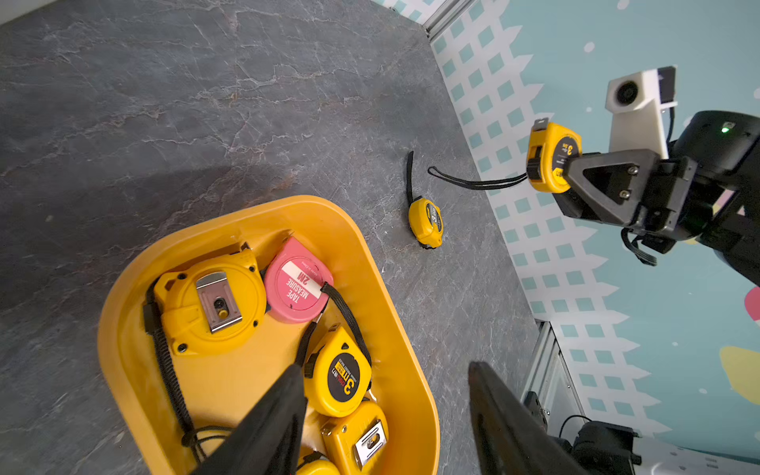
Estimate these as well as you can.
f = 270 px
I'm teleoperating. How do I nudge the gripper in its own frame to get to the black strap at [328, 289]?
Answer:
left: 4.7 centimeters, down: 5.7 centimeters, forward: 11.9 centimeters
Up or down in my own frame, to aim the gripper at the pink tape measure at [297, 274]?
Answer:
down
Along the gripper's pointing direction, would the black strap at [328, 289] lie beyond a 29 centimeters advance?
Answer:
no
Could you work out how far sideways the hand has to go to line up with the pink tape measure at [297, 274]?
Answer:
left: 7.3 centimeters
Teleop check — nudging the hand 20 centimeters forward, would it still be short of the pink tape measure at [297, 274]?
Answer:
no
